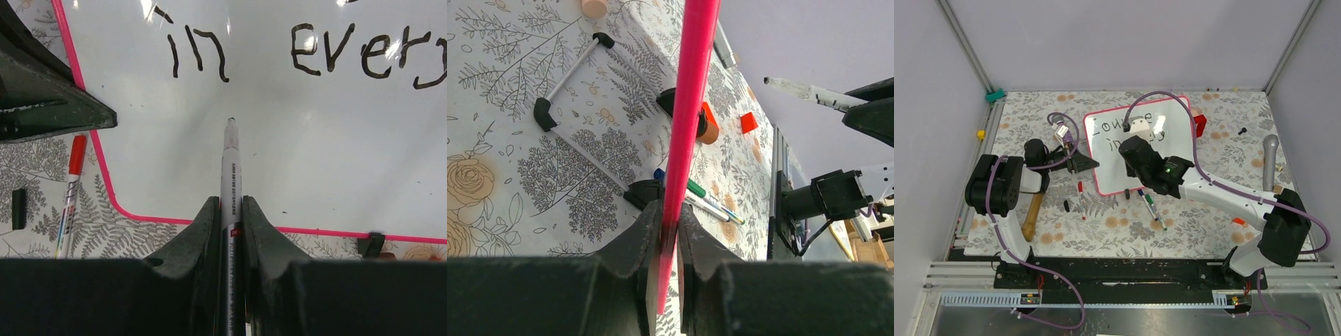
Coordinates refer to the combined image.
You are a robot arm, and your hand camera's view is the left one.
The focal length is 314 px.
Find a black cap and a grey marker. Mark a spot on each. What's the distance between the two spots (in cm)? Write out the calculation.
Black cap: at (19, 208), depth ≈ 32.5 cm
Grey marker: at (230, 169), depth ≈ 15.5 cm
Difference in the image plane ≈ 22.7 cm
Depth difference = 32.5 − 15.5 = 17.0 cm
Straight-line distance = √(difference in the image plane² + depth difference²) = √(22.7² + 17.0²) = 28.4 cm
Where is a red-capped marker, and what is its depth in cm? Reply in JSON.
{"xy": [72, 184], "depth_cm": 32.5}
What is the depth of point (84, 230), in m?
0.33
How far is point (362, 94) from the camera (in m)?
0.21
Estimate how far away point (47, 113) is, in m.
0.22
